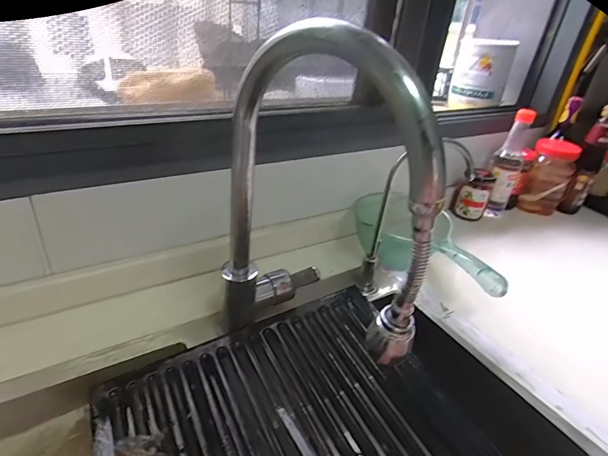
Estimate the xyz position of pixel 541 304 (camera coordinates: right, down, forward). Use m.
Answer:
(0.727, 0.235, 1.215)

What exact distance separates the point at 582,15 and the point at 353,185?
0.601 metres

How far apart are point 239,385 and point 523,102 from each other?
90.8cm

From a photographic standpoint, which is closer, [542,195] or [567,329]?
[542,195]

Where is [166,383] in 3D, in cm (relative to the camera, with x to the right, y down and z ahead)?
(-15.2, 17.2, 43.9)

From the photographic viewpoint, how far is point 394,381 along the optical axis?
44.4 centimetres

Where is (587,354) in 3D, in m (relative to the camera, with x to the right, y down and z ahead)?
(0.871, 0.388, 1.219)

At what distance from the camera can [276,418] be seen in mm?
403

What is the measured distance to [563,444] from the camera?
17.72 inches

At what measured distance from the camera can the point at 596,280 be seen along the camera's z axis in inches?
40.43

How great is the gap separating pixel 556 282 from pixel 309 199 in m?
0.851

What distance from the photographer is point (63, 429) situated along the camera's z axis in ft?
1.491

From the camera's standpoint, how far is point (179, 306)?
1.898 feet

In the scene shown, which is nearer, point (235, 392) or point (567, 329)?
point (235, 392)

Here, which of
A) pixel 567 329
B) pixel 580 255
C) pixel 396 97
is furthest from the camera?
pixel 567 329

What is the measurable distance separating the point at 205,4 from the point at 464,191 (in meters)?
0.834

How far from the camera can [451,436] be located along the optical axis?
1.304 ft

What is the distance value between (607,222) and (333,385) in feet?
2.816

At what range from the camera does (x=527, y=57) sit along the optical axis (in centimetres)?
89.7

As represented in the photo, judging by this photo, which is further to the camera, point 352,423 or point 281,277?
point 281,277

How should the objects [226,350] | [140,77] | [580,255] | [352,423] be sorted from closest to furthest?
[352,423], [226,350], [140,77], [580,255]

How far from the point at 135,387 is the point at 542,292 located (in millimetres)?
1160

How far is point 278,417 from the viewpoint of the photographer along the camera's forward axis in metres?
0.403
